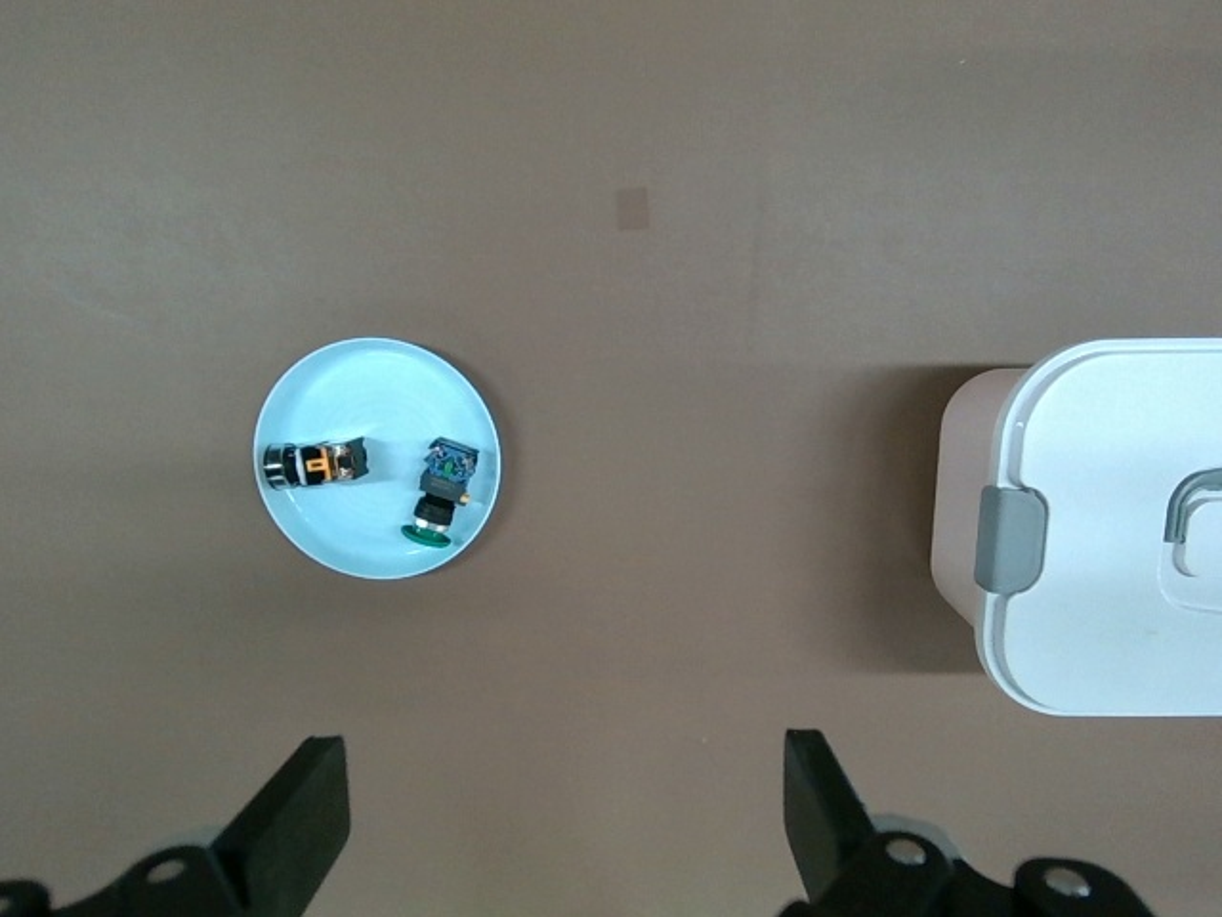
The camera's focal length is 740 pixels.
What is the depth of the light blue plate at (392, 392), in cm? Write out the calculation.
True span ≈ 18.4 cm
Edges: (377, 339), (377, 577)
Span in pixels = 577 - 339 = 238 px
Distance = focal length × true span / span in pixels = 740 × 18.4 / 238 = 57.2 cm
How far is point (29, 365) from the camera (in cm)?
55.5
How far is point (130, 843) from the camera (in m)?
0.626
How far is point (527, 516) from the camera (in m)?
0.586
